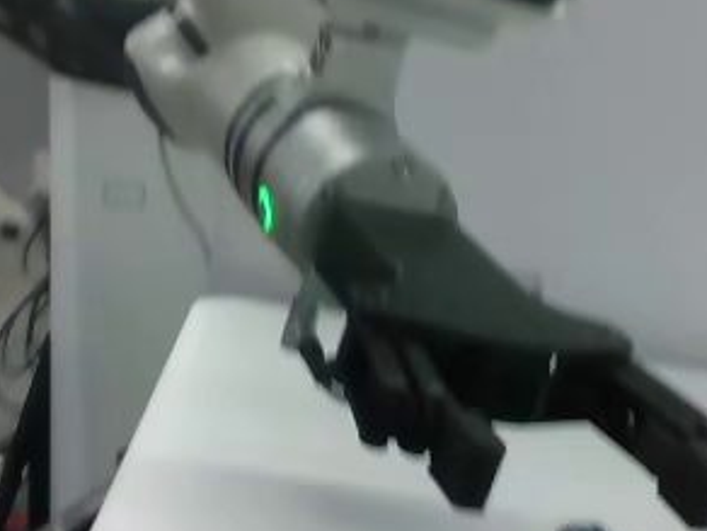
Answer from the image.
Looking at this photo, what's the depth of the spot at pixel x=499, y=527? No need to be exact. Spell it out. Sixty-four centimetres
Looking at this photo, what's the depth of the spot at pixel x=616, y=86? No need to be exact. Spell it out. Eighty-six centimetres
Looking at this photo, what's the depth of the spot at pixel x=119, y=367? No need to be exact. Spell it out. One hundred ninety-one centimetres
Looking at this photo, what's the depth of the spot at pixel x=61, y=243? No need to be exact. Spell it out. One hundred eighty-seven centimetres
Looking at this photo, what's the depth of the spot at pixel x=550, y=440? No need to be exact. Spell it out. Seventy-five centimetres
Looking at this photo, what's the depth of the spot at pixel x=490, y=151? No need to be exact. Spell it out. Eighty-eight centimetres
